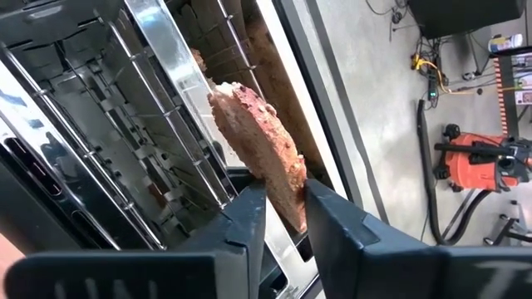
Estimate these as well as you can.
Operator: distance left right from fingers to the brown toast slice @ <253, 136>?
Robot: left: 0.013 m
